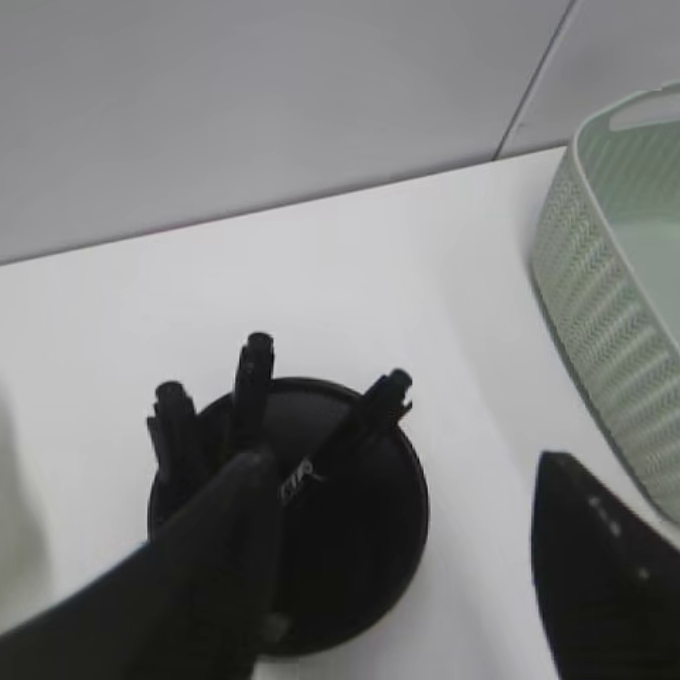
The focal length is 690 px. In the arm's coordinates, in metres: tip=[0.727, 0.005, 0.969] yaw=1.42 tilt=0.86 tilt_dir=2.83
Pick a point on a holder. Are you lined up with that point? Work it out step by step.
Holder: at (354, 531)
Spot straight below the gripper: (307, 610)
Error right in the image: about 0.007 m
Error up in the image: about 0.018 m
Image right, in the arm's axes = (cos(yaw), sin(yaw)) = (cos(1.42), sin(1.42)) = (0.150, 0.989)
Image up, in the arm's axes = (-sin(yaw), cos(yaw)) = (-0.989, 0.150)
Move = error right * image right + error up * image up = 0.007 * (0.150, 0.989) + 0.018 * (-0.989, 0.150) = (-0.017, 0.010) m
Goal = tip + move = (0.727, 0.005) + (-0.017, 0.010) = (0.710, 0.015) m
Distance to move = sqrt((-0.017)^2 + 0.010^2) = 0.01972 m
Lined up (within 0.02 m)? 0.01972 < 0.02, so yes
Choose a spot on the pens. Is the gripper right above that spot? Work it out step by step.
Pens: at (250, 370)
Spot straight below the gripper: (307, 610)
Error right in the image: about -0.032 m
Error up in the image: about 0.057 m
Image right, in the arm's axes = (cos(yaw), sin(yaw)) = (cos(1.42), sin(1.42)) = (0.150, 0.989)
Image up, in the arm's axes = (-sin(yaw), cos(yaw)) = (-0.989, 0.150)
Move = error right * image right + error up * image up = -0.032 * (0.150, 0.989) + 0.057 * (-0.989, 0.150) = (-0.061, -0.023) m
Goal = tip + move = (0.727, 0.005) + (-0.061, -0.023) = (0.666, -0.018) m
Distance to move = sqrt((-0.061)^2 + (-0.023)^2) = 0.065 m
Lined up (within 0.02 m)? 0.065 >= 0.02, so no
